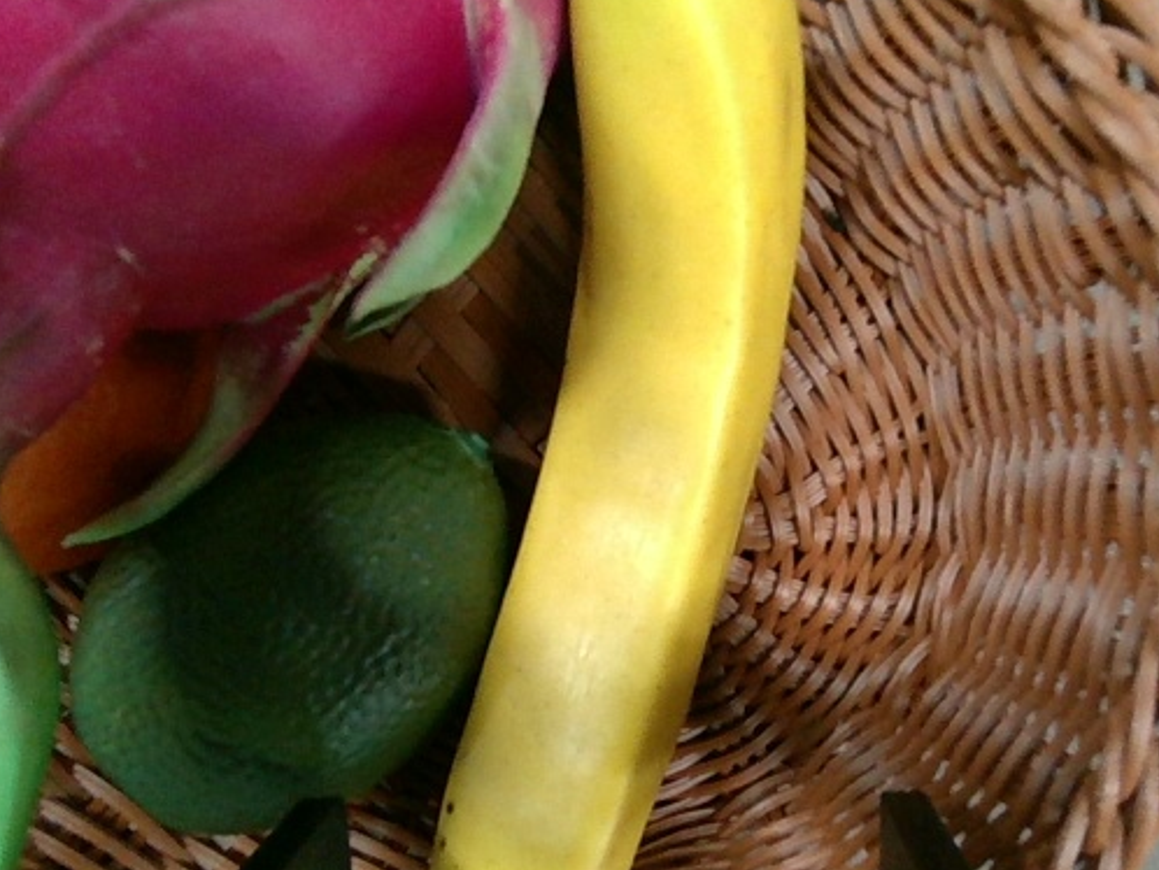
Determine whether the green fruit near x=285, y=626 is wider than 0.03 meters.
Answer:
Yes.
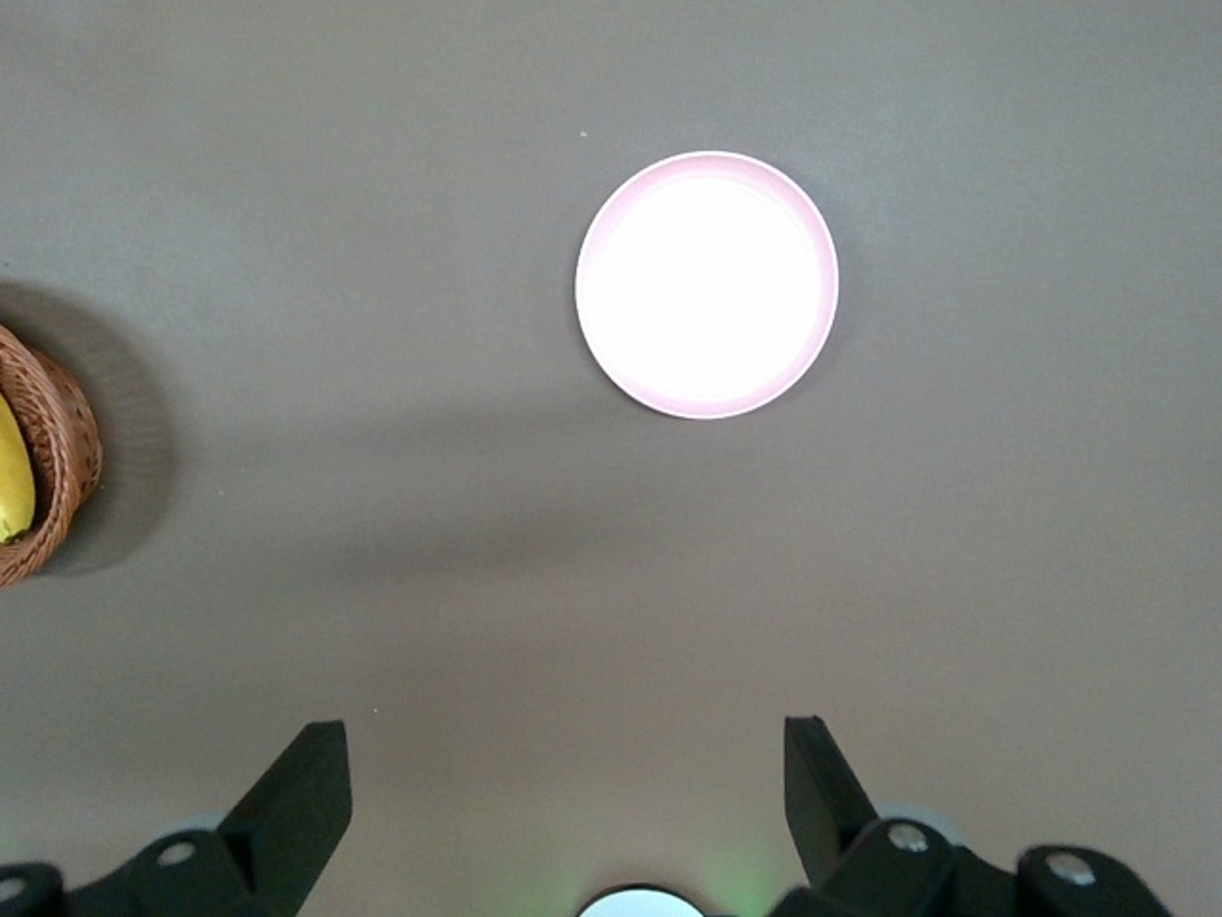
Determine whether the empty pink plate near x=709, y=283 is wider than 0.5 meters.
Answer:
No.
